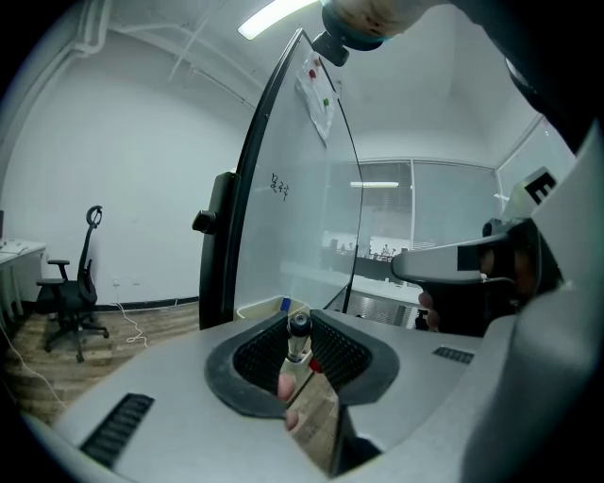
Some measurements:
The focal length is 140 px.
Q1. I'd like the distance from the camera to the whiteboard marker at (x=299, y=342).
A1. 10 cm

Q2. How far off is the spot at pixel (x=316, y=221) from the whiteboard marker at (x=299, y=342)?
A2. 31 cm

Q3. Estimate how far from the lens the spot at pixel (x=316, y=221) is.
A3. 37 cm

